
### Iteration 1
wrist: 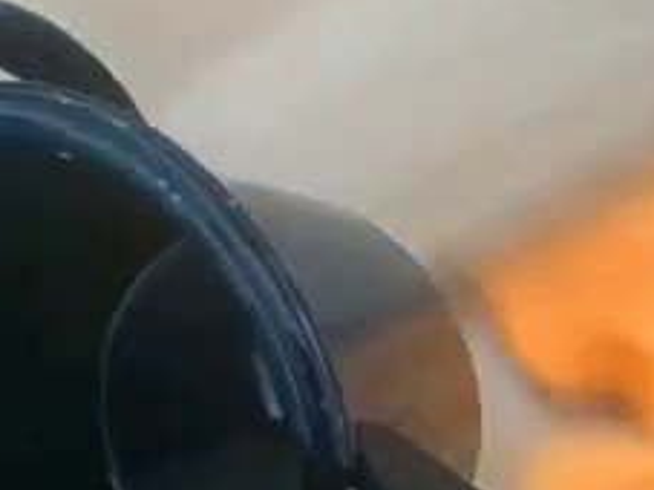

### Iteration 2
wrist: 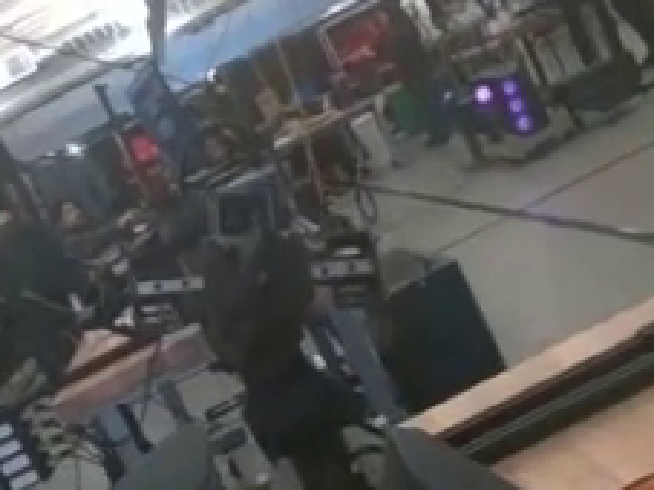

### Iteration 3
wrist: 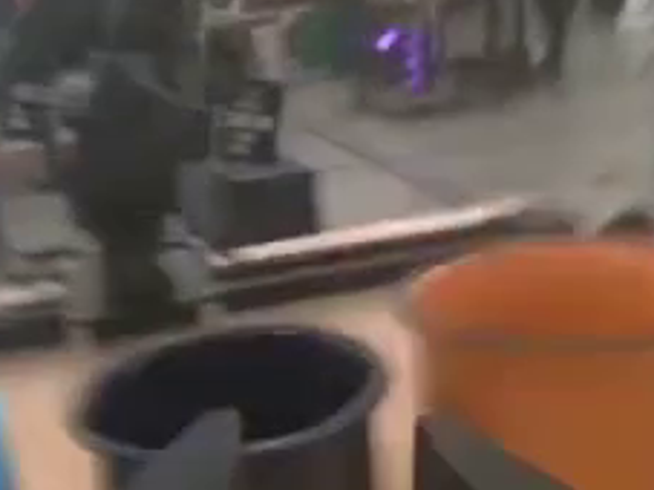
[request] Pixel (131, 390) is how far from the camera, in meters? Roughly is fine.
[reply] It's 0.32 metres away.
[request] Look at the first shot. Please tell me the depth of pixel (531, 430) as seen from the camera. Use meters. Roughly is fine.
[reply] Roughly 0.29 metres from the viewpoint.
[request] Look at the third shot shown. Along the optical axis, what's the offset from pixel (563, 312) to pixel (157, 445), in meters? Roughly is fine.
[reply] My estimate is -0.05 metres.
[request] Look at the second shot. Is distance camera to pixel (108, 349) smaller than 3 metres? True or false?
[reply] true
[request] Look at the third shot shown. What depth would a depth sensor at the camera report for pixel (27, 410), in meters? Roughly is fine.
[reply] It's about 0.64 metres away.
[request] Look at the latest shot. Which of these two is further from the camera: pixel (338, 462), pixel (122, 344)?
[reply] That would be pixel (122, 344).
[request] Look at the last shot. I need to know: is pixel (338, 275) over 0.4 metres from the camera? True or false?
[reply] true
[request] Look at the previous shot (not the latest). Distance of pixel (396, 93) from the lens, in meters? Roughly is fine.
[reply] Looks like 5.09 metres.
